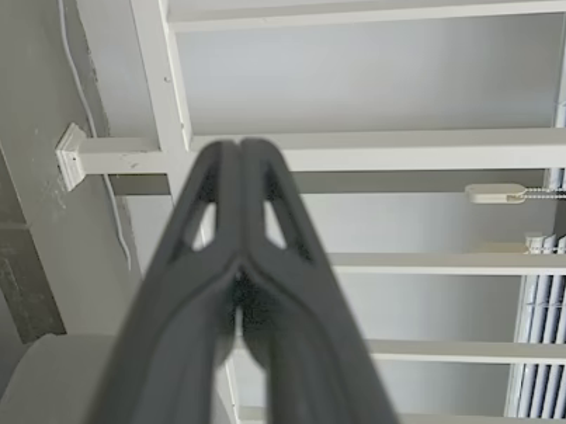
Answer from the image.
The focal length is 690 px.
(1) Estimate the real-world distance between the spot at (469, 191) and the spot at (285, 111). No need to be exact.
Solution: 32 centimetres
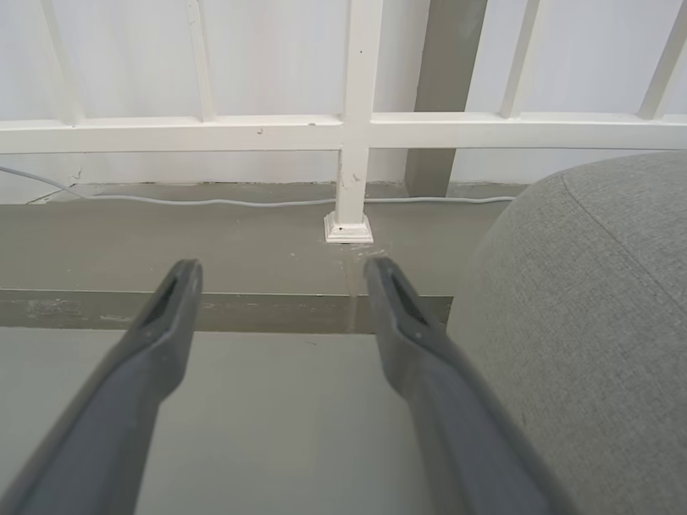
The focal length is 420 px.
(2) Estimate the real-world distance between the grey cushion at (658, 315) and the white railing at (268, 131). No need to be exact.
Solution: 46 centimetres
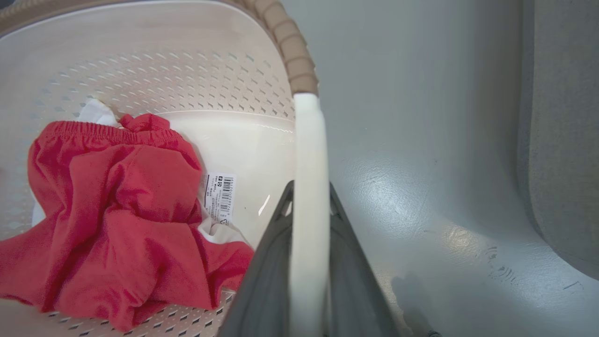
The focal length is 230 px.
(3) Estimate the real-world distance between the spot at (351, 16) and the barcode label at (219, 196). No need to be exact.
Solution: 36 centimetres
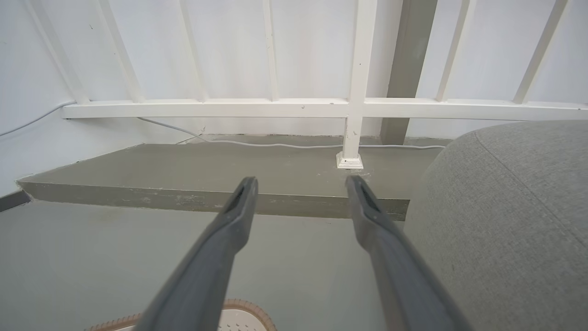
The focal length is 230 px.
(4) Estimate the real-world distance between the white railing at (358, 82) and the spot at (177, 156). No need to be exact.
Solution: 60 centimetres
